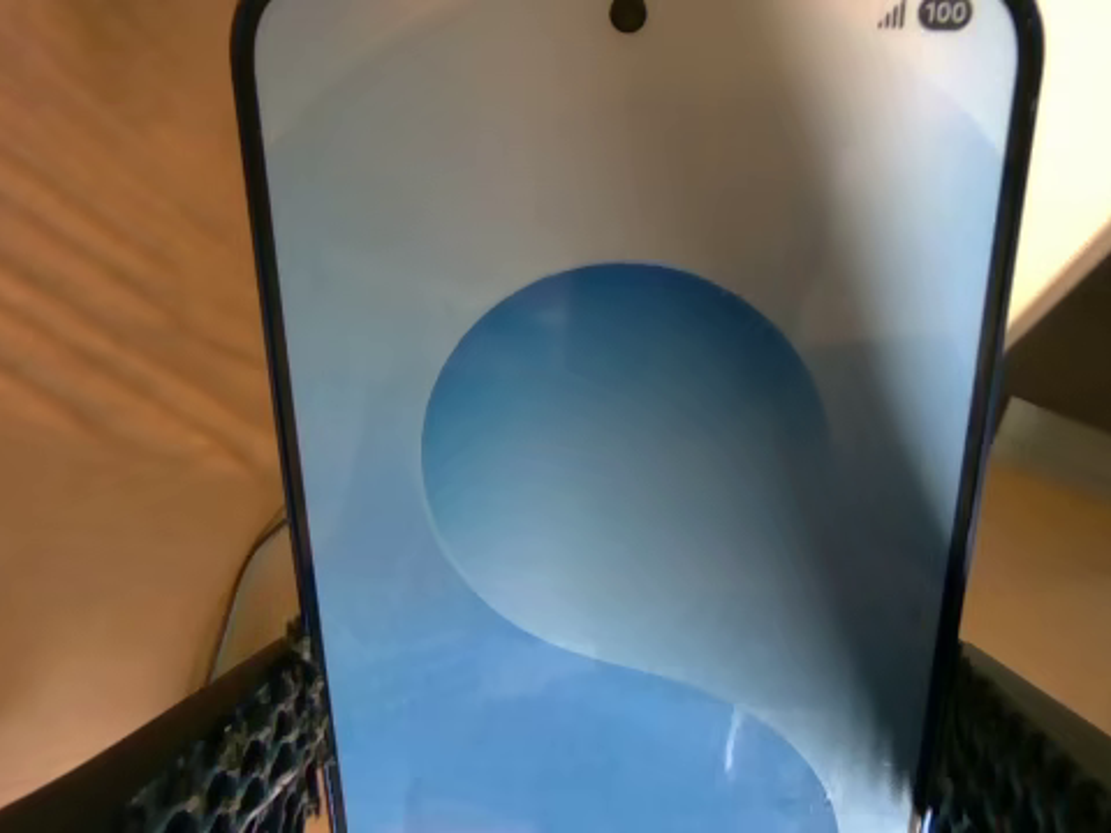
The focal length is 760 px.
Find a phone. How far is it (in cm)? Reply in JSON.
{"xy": [633, 216], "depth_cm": 7.3}
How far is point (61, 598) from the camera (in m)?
0.308
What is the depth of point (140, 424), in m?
0.308
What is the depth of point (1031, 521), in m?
0.890
